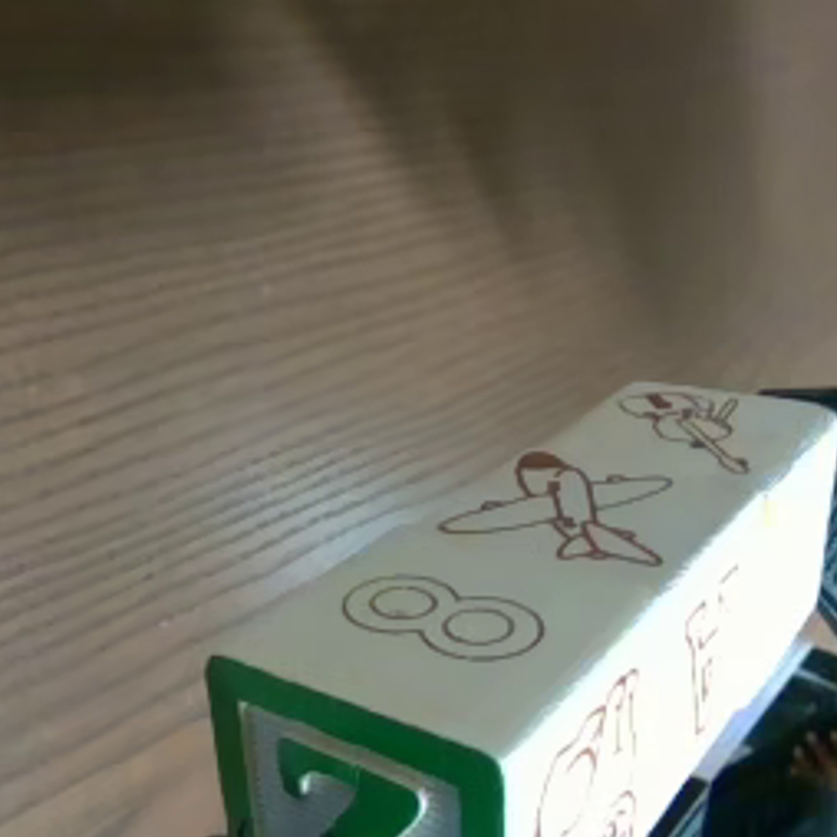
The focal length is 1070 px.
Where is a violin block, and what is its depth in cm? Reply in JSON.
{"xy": [479, 696], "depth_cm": 8.9}
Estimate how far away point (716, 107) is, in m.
0.376
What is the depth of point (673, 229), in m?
0.373
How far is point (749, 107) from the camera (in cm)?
40.3
